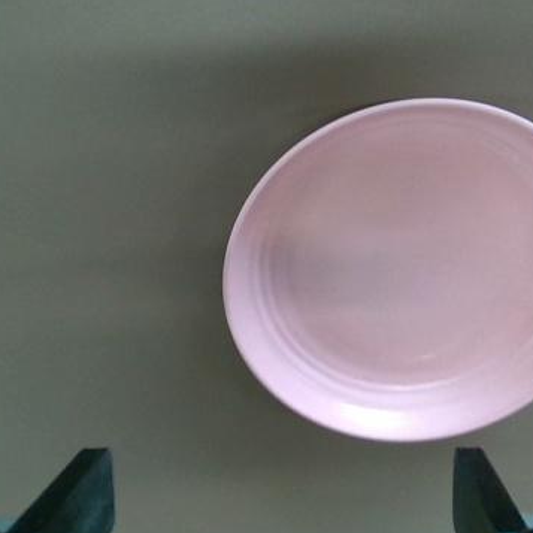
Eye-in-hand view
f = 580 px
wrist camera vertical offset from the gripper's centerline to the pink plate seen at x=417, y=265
Up by 3.7 cm
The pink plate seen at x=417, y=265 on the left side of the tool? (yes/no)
No
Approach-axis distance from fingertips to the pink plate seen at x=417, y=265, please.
15.3 cm
